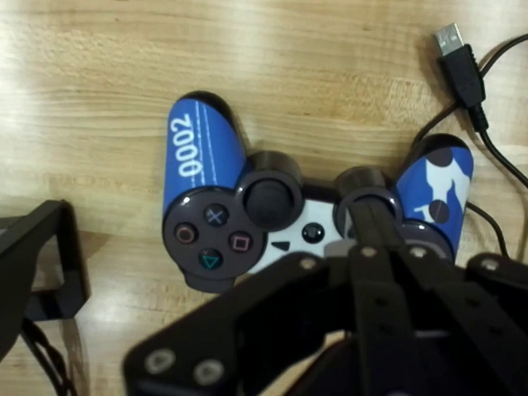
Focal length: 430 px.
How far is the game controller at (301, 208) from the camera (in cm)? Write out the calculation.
Actual span ≈ 13.4 cm
Opposite edges: (164, 184), (458, 236)
Span in the image = √((458 − 164)² + (236 − 184)²) = 299 px
Distance from the camera = focal length × actual span ÷ span in the image = 430 × 13.4 ÷ 299 = 19.3 cm
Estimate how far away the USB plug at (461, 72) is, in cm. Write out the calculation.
Actual span ≈ 5.7 cm
Opposite edges: (444, 27), (484, 130)
Span in the image = √((484 − 444)² + (130 − 27)²) = 110 px
Distance from the camera = focal length × actual span ÷ span in the image = 430 × 5.7 ÷ 110 = 22.3 cm
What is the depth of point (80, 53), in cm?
21.9
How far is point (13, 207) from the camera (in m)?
0.236
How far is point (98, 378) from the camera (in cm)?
26.0
